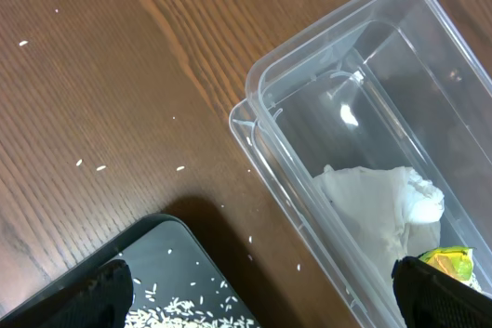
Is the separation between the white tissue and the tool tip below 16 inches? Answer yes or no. Yes.
